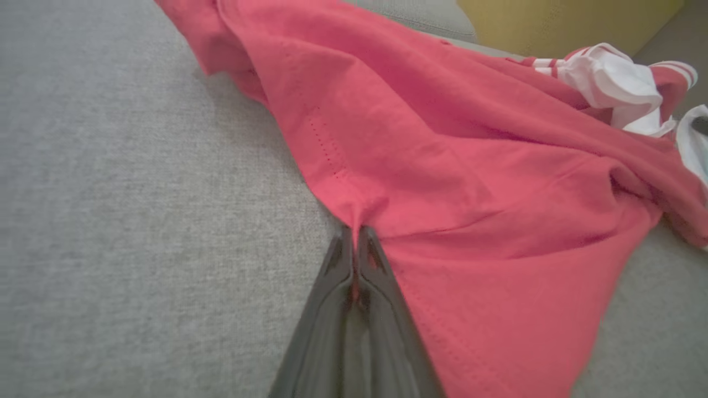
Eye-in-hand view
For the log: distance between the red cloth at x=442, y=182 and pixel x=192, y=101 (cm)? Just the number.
11.9
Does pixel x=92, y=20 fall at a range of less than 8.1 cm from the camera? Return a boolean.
false
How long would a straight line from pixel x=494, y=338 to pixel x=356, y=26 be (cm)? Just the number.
13.7
